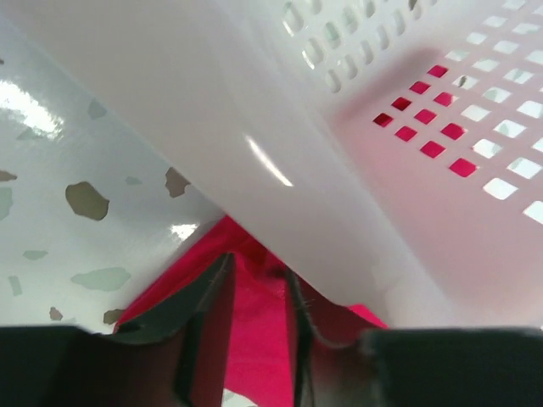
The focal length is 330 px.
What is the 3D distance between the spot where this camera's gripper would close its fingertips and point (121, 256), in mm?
65

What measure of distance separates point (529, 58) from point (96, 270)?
0.203 m

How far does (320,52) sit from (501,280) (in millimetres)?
106

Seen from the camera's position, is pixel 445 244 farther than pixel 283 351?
No

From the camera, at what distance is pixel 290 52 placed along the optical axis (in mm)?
133

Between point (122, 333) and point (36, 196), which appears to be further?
point (36, 196)

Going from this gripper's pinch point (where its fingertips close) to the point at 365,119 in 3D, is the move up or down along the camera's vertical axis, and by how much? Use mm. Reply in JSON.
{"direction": "up", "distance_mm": 63}

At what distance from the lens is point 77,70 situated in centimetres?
11.1

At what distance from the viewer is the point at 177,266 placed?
0.162 m

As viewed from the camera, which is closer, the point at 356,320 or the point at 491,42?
the point at 356,320

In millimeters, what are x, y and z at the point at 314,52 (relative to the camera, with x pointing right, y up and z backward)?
(16, 64, -137)

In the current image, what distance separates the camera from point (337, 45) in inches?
5.47

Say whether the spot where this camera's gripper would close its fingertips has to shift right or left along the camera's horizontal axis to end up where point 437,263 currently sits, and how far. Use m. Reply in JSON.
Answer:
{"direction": "right", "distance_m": 0.056}

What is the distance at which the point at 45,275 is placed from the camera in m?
0.146

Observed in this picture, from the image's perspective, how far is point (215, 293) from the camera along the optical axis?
9.7 centimetres

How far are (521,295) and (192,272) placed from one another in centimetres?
13.3

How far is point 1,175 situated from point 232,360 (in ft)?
0.510

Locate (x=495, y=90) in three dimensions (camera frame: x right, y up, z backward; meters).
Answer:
(0.086, 0.045, -0.128)

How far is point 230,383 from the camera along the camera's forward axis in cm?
21.3

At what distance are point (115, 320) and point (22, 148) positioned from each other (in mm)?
93

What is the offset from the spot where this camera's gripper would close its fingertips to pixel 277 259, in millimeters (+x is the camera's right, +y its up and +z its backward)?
(8, -4, -29)

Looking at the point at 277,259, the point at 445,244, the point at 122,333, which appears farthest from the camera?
the point at 277,259

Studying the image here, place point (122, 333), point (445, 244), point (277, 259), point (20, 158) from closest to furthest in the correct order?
point (122, 333), point (445, 244), point (20, 158), point (277, 259)

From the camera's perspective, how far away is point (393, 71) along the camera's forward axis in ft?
0.494

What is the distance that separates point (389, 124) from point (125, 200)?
0.119 metres

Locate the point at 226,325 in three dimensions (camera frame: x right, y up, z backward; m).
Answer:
(-0.018, -0.043, -0.119)

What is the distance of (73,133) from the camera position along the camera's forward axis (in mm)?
125
